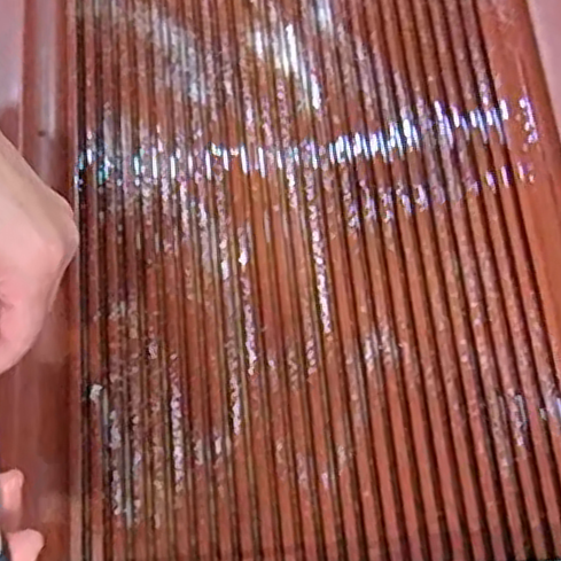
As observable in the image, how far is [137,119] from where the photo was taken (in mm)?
560

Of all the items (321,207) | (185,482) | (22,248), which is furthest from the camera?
(321,207)

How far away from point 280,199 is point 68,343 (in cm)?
17.7

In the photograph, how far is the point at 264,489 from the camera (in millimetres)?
498

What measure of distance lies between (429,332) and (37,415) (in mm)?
265

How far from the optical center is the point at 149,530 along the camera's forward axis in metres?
0.487

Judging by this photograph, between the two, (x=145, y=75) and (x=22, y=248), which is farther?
(x=145, y=75)

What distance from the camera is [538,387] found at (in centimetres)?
52.9

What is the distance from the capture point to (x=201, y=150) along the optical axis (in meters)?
0.558

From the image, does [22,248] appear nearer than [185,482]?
Yes

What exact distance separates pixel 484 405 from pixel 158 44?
0.351 m

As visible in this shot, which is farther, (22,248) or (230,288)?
(230,288)

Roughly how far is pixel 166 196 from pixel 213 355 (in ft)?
0.386

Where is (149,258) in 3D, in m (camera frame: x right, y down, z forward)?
(-0.091, -0.016, 0.535)

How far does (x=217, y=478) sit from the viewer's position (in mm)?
497

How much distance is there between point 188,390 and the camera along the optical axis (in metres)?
0.512

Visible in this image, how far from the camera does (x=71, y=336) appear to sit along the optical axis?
1.696ft

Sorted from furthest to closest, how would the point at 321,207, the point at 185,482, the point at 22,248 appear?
the point at 321,207 > the point at 185,482 > the point at 22,248

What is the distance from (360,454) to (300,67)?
0.286 m

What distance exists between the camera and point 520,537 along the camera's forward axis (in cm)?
50.3

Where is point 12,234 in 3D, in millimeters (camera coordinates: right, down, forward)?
(-110, -19, 315)

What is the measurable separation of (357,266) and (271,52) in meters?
0.181

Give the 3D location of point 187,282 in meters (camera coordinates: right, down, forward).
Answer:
(-0.064, 0.001, 0.532)
